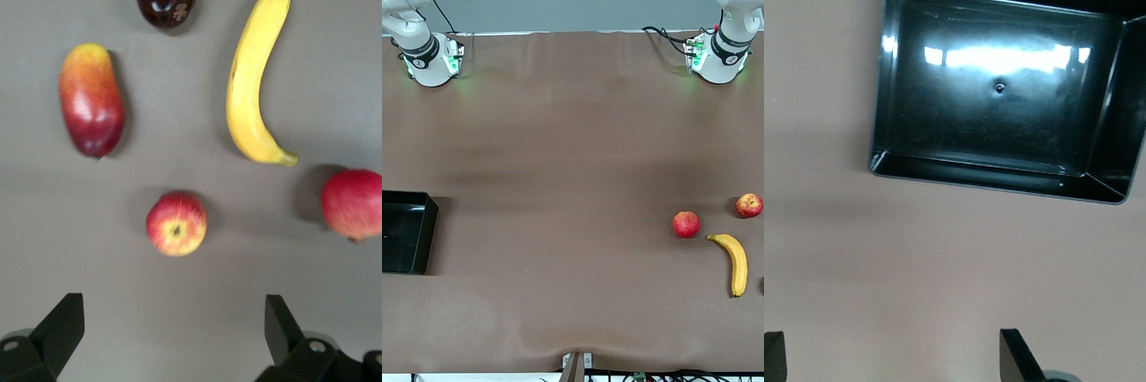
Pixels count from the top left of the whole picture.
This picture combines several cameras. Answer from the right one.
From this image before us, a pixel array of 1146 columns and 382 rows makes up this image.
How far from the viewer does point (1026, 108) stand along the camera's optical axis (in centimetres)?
53.0

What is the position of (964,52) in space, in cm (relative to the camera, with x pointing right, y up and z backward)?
(1.2, 18.6, -50.0)

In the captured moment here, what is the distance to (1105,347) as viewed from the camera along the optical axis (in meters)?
0.652

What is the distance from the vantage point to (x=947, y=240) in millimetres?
571

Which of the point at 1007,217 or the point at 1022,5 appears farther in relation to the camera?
the point at 1007,217

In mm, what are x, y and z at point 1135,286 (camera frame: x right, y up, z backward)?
(297, -158, -624)

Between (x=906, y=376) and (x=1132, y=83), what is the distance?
22.99 inches

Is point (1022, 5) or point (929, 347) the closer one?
point (1022, 5)

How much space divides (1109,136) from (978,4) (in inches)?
9.90

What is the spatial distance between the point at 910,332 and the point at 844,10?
504mm

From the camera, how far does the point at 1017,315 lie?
61.9 centimetres

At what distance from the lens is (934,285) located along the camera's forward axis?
59.0 cm

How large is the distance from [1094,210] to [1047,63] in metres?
0.231

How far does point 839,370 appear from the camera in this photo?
619 millimetres

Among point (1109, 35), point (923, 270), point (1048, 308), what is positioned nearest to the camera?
point (1109, 35)

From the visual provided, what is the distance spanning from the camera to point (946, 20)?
1.596ft

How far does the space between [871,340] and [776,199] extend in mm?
288

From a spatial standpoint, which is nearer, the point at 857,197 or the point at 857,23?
the point at 857,23

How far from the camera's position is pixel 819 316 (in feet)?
1.923

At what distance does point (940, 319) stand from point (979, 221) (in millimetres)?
185

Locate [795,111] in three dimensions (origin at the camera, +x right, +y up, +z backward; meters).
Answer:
(-0.225, 0.112, -0.496)

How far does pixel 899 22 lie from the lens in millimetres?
480

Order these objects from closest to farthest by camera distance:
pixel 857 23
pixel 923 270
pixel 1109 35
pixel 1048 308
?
pixel 857 23, pixel 1109 35, pixel 923 270, pixel 1048 308
